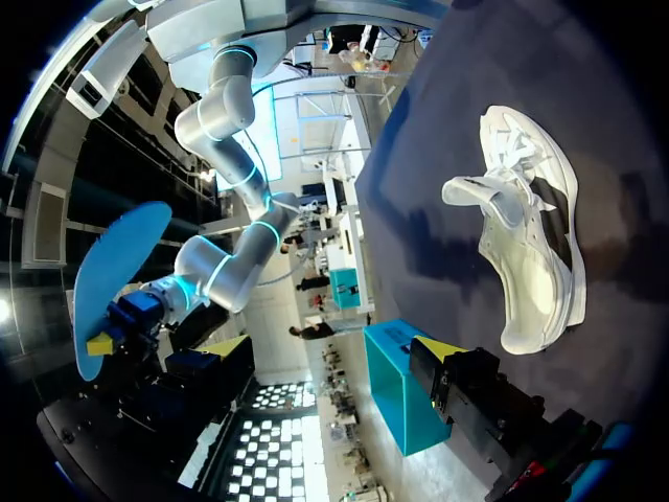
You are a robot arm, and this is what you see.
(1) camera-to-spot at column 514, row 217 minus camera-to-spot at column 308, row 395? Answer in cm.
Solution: -626.6
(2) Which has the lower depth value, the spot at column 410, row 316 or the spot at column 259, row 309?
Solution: spot at column 410, row 316
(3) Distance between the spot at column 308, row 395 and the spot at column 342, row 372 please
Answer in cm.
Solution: 145.8
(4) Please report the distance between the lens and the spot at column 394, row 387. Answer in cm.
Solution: 73.3
